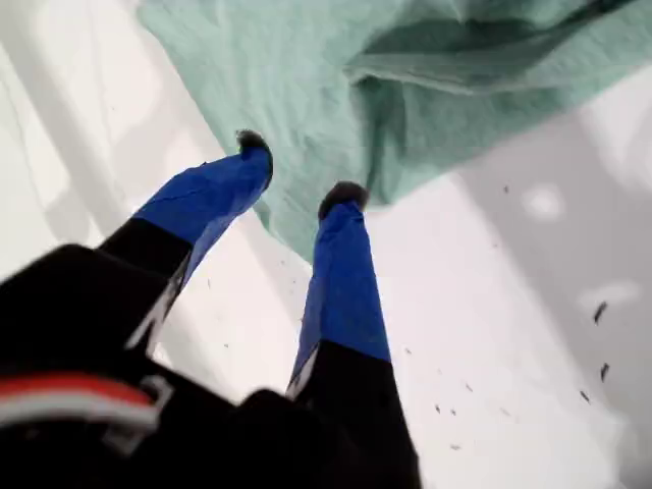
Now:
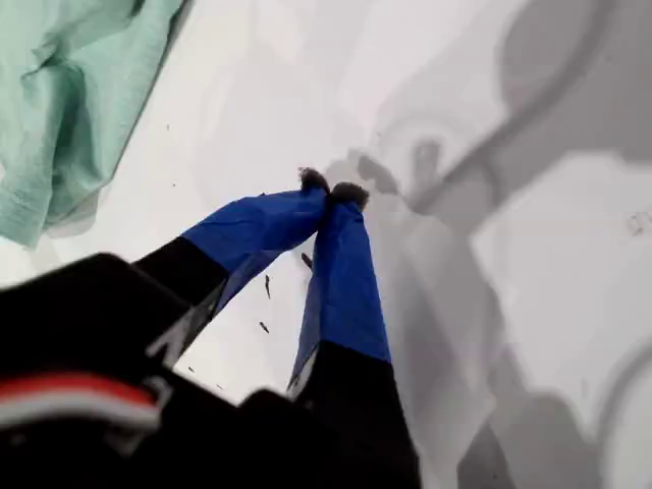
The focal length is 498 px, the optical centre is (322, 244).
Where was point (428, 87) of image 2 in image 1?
out of view
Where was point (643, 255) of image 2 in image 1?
out of view
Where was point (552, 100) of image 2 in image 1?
out of view
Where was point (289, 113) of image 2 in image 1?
out of view
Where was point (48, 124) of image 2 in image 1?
[362, 148]
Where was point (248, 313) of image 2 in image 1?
[577, 376]
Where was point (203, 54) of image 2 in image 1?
[611, 134]
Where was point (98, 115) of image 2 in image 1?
[418, 143]
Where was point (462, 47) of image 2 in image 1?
out of view
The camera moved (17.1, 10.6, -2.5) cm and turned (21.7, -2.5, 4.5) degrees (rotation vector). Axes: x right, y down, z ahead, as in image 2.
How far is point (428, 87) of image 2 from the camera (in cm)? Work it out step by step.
Match in image 1: out of view, so can't triangulate
Estimated depth: about 16.3 cm
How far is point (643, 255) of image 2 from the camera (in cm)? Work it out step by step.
Match in image 1: out of view, so can't triangulate
Estimated depth: about 13.5 cm
